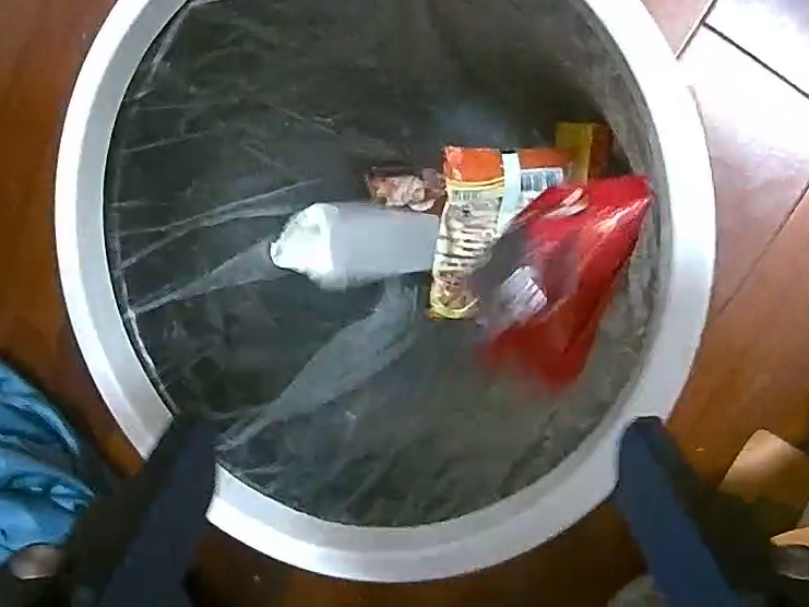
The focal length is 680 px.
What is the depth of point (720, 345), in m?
0.398
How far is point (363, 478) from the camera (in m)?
0.253
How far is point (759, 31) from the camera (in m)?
0.373
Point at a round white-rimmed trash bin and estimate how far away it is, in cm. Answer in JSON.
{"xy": [92, 206], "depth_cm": 24.4}
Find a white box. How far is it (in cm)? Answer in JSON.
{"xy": [355, 245], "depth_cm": 33.8}
